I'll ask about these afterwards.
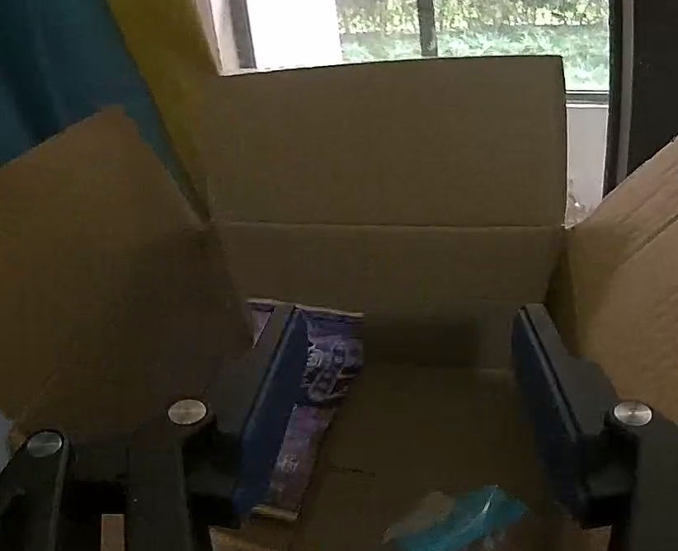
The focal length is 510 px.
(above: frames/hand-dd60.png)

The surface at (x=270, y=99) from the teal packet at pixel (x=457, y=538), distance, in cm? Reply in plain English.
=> About 30.3 centimeters apart.
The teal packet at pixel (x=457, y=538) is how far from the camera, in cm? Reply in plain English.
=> Looks like 21.7 centimeters.
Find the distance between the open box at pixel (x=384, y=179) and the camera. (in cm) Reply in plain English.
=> I'd estimate 33.8 centimeters.
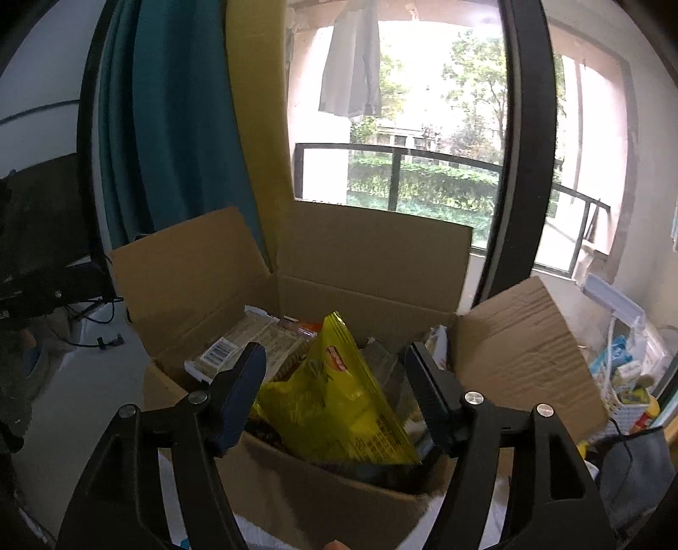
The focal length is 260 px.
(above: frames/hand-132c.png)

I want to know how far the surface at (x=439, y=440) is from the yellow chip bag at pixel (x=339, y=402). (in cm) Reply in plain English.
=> 9.4 centimeters
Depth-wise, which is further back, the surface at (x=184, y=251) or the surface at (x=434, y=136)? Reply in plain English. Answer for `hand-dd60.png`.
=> Farther: the surface at (x=184, y=251)
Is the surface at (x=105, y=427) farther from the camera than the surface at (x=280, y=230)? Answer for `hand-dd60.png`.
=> Nope
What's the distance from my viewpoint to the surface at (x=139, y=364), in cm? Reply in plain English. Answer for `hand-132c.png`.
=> About 33.1 centimeters from the camera.
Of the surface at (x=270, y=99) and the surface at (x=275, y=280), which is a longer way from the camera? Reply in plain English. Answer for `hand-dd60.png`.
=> That's the surface at (x=275, y=280).
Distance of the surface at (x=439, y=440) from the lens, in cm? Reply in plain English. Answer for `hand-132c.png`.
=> It's about 7.0 centimeters away.
